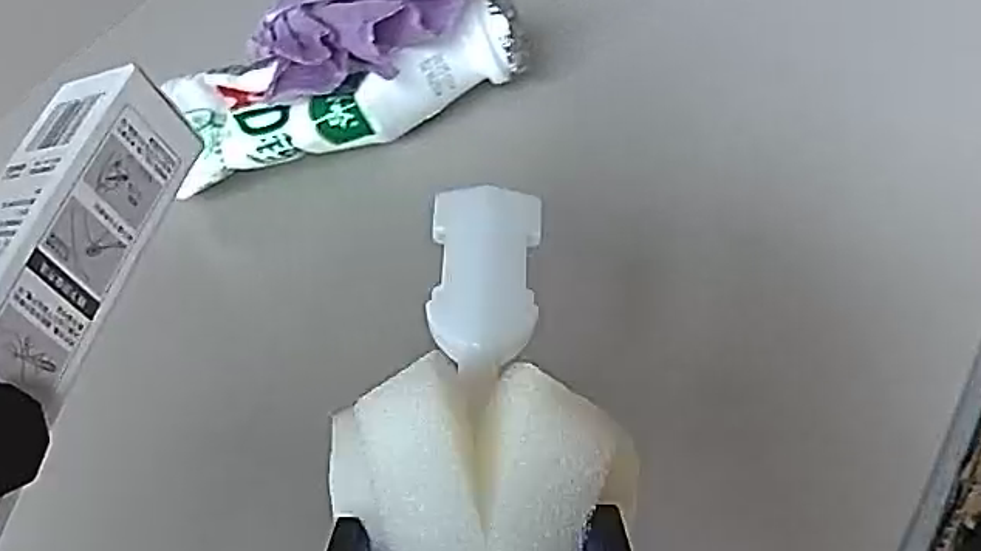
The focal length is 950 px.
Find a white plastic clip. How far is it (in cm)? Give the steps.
Location: (486, 274)
Opposite edges: (436, 279), (529, 282)
Apparent size = sqrt((529 - 436)^2 + (282 - 279)^2) = 93 px
True size ≈ 1.5 cm
Depth = focal length * true size / apparent size = 950 * 1.5 / 93 = 15.3 cm
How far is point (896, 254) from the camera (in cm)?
23.5
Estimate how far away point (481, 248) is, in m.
0.15
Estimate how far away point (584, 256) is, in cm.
27.0
